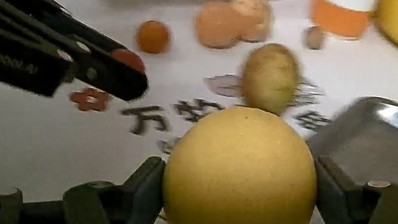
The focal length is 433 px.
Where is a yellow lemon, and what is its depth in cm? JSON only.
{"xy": [240, 187], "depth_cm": 11.3}
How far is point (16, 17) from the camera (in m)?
0.155
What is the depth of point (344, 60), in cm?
49.9
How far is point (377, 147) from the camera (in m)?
0.352
